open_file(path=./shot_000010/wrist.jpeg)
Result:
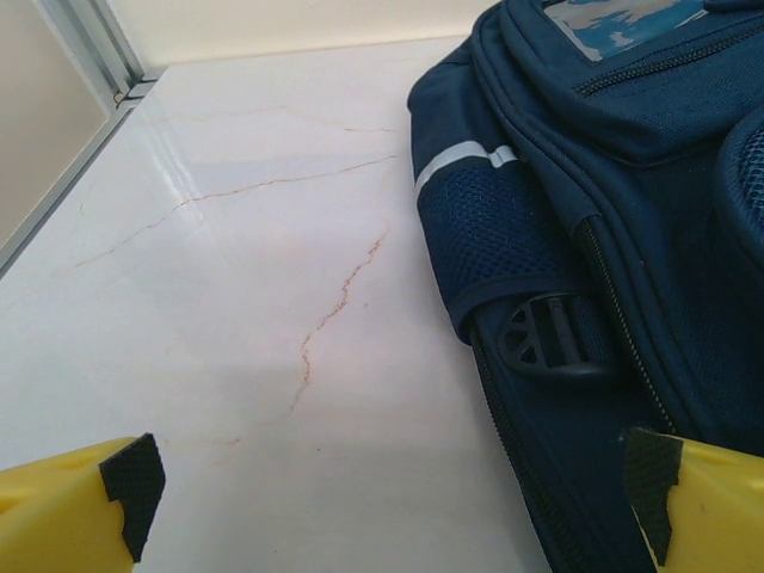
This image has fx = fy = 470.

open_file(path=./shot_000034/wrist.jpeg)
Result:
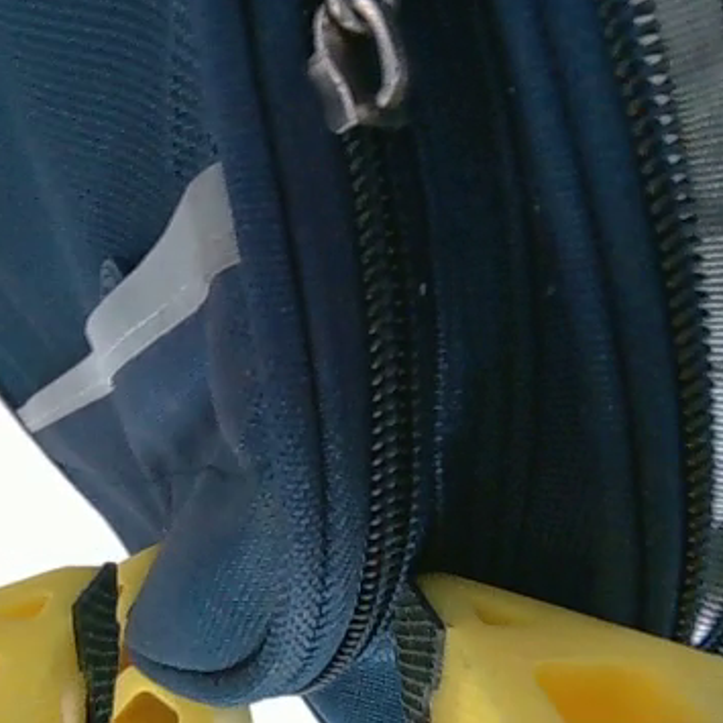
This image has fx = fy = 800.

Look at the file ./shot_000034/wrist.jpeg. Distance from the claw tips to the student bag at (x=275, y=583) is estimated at 7 millimetres.
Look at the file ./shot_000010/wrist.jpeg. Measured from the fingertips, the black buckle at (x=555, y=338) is 78 millimetres away.
